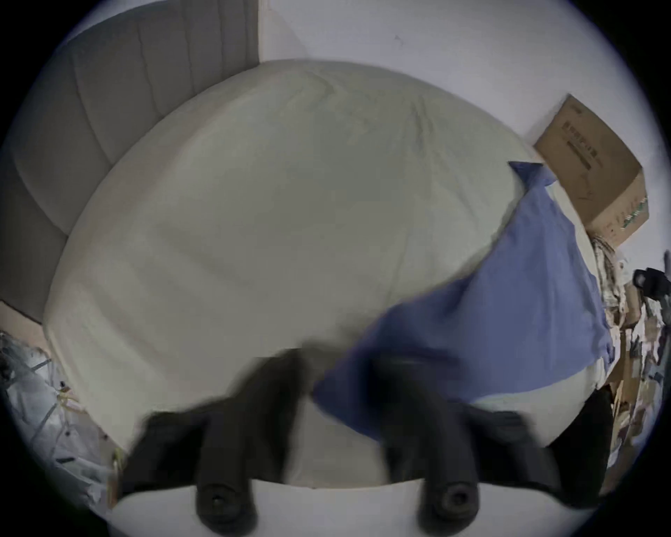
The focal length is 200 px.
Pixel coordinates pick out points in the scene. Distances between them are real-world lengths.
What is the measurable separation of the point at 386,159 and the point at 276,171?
4.41 inches

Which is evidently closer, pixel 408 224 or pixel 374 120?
pixel 408 224

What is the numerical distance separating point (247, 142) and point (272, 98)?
0.15m

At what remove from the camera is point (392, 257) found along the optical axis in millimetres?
141

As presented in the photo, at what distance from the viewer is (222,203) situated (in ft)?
0.46

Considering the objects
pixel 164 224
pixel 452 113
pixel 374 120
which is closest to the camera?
pixel 164 224

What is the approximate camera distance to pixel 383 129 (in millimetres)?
212

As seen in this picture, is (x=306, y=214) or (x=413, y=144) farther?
(x=413, y=144)

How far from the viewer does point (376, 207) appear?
15.5 cm

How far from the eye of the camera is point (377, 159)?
18.1cm

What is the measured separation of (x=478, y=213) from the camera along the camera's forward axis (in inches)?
6.88

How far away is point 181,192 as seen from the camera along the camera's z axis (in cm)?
14.2

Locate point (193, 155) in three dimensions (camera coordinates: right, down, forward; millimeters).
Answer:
(-161, -129, 162)

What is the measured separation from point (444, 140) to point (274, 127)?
0.24 metres

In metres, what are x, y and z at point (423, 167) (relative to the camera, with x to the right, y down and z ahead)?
(0.096, -0.112, 0.188)

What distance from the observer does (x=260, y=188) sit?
0.489ft

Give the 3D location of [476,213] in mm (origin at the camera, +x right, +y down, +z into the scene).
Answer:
(150, -60, 173)

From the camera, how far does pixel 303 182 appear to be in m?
0.16

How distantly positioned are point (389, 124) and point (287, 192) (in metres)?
0.19

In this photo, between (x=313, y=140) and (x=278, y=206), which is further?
(x=313, y=140)

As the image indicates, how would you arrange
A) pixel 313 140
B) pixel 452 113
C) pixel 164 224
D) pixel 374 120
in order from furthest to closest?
pixel 452 113 > pixel 374 120 > pixel 313 140 > pixel 164 224

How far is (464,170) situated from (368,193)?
16.4 cm

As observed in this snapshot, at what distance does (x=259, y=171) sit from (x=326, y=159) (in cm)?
6.4
